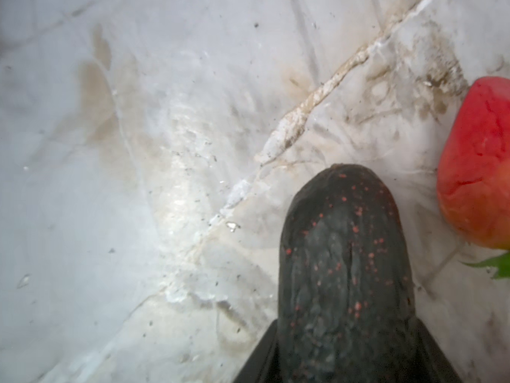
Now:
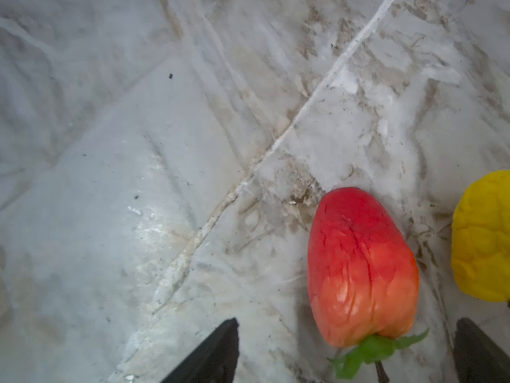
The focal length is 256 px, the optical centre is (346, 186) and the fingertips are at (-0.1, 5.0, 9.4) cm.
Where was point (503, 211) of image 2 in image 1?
out of view
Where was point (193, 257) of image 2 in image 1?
[310, 116]
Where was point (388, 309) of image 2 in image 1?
out of view
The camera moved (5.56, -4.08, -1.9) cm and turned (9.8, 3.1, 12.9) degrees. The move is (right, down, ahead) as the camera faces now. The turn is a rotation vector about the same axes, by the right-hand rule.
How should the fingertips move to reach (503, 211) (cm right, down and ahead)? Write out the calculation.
Match in image 1: out of view, so can't triangulate
Depth by eye ≈ 12.0 cm
Right of the camera = (x − centre x) × depth ÷ focal length = (503 − 346) × 12.0 ÷ 256 = 7.4 cm
Down from the camera = (y − centre y) × depth ÷ focal length = (211 − 186) × 12.0 ÷ 256 = 1.2 cm
From the fingertips = (right, down, depth) − fingertips = (7.4, 1.2, 12.0) − (-0.1, 5.0, 9.4) = (7.5, -3.8, 2.6) cm
Would closing now pinch that exact spot? no
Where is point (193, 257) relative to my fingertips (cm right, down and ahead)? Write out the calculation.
Match in image 1: (310, 116)
Lens distortion: small
Corrected for the turn = (310, 116) rotated by (-9.8, -3.1, -12.9) degrees = (287, 172)
Disparity in x = 287 − 193 = 94 px
Pixels from centre = 287 − 346 = -59 px
Depth = (focal length × move right − pixels from centre × move ahead) ÷ disparity = (256 × 5.56 − (-59) × (-1.9)) ÷ 94 = (1423.36 − 112.1) ÷ 94 = 1311.26 ÷ 94 = 13.9 cm
Right of the camera ≈ -8.3 cm
Down from the camera ≈ 3.6 cm
From the fingertips = (right, down, depth) − fingertips = (-8.3, 3.6, 13.9) − (-0.1, 5.0, 9.4) = (-8.2, -1.4, 4.5) cm
Would closing now pinch that exact spot? no
